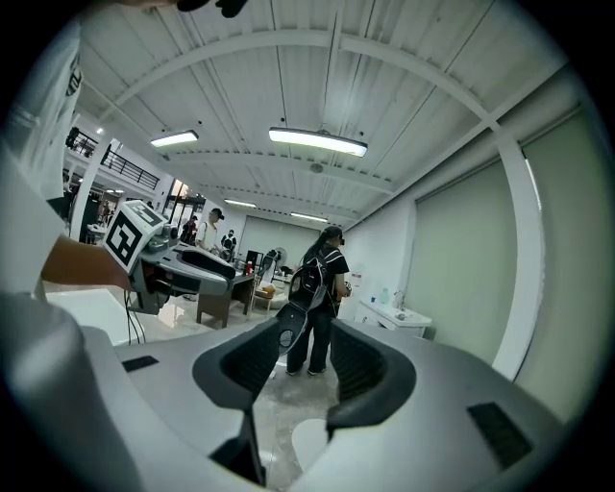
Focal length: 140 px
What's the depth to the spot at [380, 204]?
296.1 cm

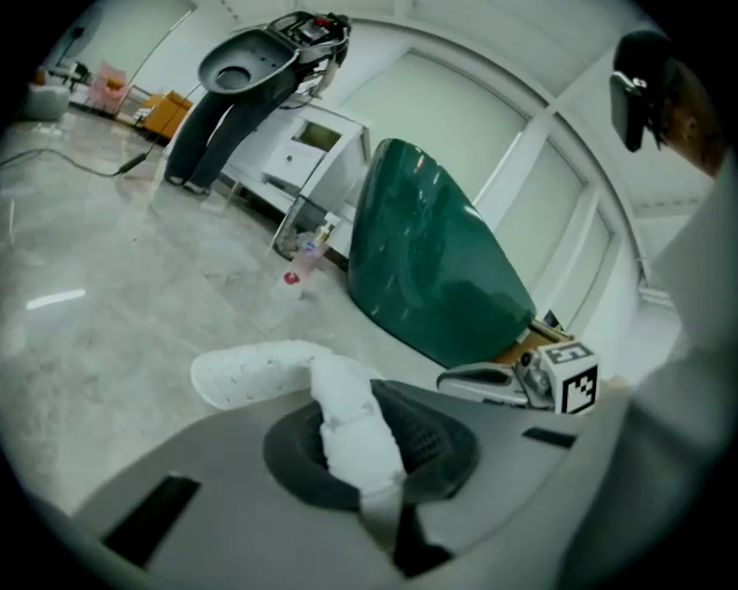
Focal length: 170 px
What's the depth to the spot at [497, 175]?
111.0 cm

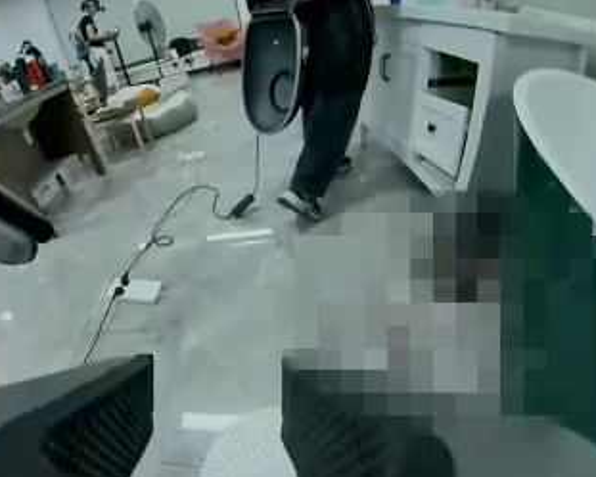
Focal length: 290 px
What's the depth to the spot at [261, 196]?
142.7 cm

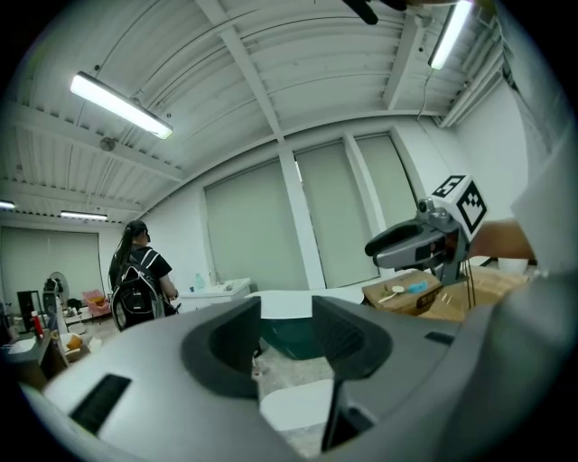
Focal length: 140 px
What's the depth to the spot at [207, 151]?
186.6 cm

